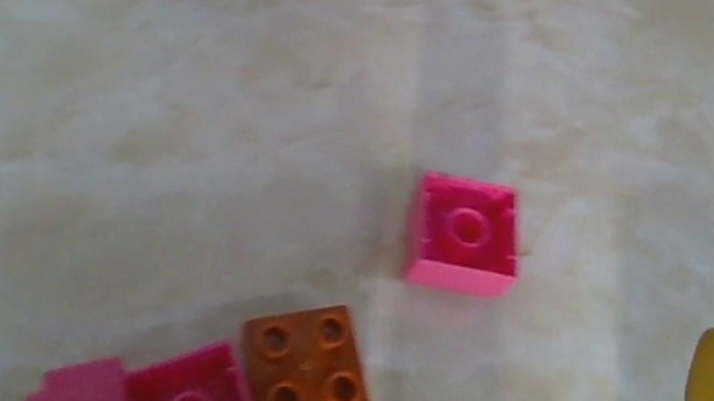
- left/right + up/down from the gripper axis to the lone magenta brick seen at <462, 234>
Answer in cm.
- Right: 4.3 centimetres and down: 6.9 centimetres
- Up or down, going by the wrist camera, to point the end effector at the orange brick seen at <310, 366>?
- Down
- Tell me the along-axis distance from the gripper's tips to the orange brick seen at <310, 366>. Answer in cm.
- 7.7 centimetres
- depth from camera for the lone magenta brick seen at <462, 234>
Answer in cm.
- 23.1 centimetres
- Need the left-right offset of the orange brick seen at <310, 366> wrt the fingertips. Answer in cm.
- Left: 0.5 centimetres
